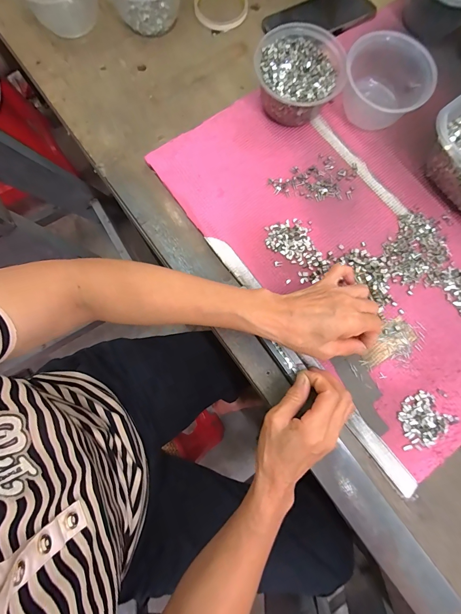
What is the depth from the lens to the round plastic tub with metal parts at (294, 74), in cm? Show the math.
Edge pixels: (298, 22), (298, 126)
True size across the line of sight ≈ 13.9 cm
Apparent size = 126 - 22 = 104 px
Focal length ≈ 300 px
Distance from the camera = focal length × true size / apparent size = 300 × 13.9 / 104 = 40.1 cm
